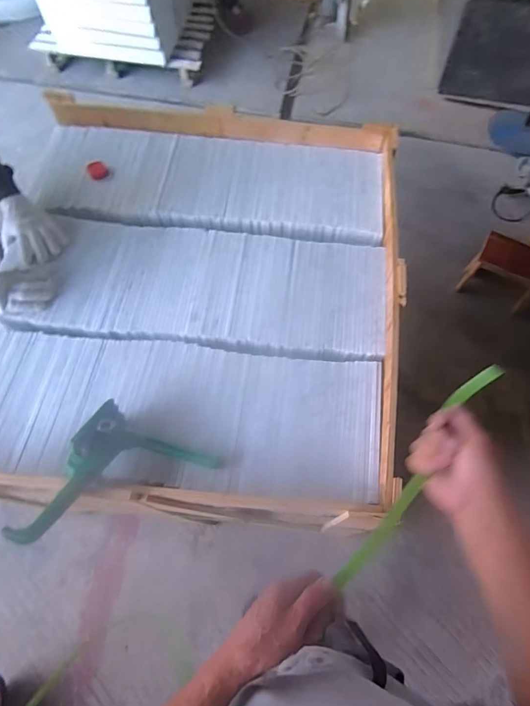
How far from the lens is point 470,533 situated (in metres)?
0.379

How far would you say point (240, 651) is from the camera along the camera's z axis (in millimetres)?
351

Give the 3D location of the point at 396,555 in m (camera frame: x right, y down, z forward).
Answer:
(0.477, 0.731, 1.307)

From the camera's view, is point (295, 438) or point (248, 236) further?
point (248, 236)

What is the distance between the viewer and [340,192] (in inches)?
43.58

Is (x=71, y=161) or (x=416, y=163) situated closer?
(x=71, y=161)

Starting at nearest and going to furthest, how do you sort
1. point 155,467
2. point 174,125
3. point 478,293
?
point 155,467 → point 174,125 → point 478,293

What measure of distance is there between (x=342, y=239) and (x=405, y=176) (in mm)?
1605

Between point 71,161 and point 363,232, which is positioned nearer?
point 363,232

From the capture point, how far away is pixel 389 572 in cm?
130.3

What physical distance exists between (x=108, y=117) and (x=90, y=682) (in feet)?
5.826

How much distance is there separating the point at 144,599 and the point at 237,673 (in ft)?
3.993

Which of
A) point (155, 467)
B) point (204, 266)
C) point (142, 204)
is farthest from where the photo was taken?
point (142, 204)

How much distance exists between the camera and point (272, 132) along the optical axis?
3.955ft

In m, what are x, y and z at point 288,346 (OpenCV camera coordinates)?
(0.058, -0.012, 0.899)

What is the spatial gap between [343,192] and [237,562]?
1247 mm

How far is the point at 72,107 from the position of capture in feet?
4.081

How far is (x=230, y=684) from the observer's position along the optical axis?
0.342m

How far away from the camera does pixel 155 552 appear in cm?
139.2

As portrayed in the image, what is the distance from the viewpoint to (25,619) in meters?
1.363

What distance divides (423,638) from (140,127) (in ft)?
6.098

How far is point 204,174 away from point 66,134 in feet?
1.422

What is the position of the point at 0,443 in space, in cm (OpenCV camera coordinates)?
(-52.6, 18.7, 83.1)
